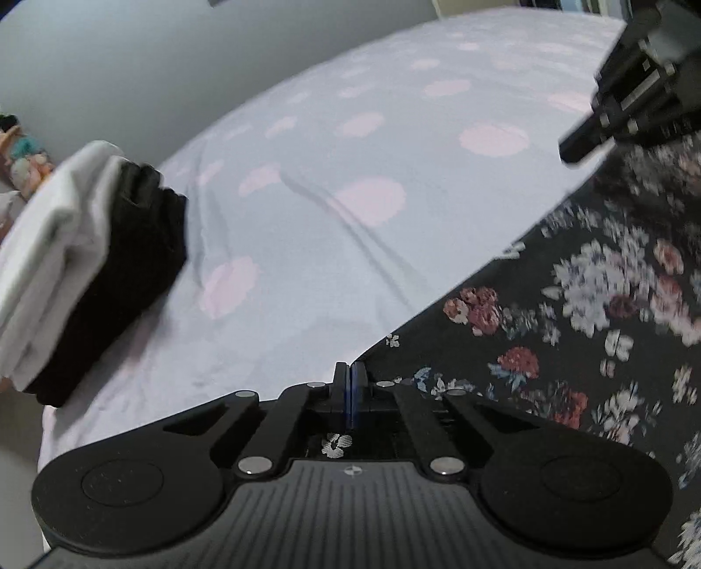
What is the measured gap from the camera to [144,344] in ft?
0.990

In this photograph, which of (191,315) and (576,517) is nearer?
(576,517)

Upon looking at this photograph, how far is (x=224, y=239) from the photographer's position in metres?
0.361

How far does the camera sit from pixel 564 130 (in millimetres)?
270

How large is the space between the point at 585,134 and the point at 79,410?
594 mm

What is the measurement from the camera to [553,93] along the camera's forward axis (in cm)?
32.2

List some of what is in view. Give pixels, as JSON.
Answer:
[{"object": "dark floral garment", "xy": [569, 332]}]

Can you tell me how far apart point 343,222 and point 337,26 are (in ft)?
4.177

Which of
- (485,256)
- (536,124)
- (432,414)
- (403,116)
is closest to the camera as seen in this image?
(432,414)

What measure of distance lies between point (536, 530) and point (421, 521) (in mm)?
21

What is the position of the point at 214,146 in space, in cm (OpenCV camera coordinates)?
(-33.6, -37.5, 69.2)

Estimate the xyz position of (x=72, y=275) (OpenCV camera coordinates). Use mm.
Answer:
(-269, -26, 232)

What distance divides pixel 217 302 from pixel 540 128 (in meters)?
0.383

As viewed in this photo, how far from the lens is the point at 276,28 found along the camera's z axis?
914 mm

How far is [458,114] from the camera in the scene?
35.4 cm

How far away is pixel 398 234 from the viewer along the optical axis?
0.259 meters

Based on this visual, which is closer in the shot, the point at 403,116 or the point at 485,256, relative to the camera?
the point at 485,256

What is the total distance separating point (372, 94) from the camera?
19.74 inches
